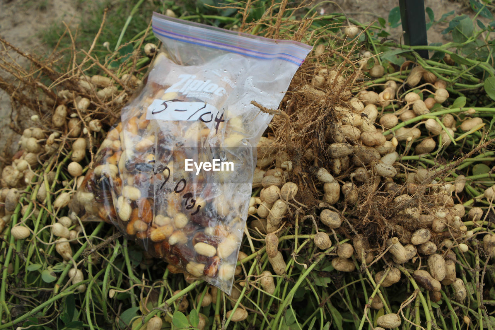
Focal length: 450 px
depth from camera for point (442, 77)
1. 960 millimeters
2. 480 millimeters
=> 2
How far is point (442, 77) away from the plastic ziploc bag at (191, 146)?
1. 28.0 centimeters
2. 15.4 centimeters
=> 1
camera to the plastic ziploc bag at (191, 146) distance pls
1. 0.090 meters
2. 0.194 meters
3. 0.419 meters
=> 3
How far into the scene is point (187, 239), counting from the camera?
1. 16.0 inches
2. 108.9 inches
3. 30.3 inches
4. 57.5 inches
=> 1
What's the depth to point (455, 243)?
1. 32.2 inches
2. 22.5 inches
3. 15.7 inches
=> 3
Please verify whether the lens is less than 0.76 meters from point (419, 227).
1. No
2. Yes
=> 2
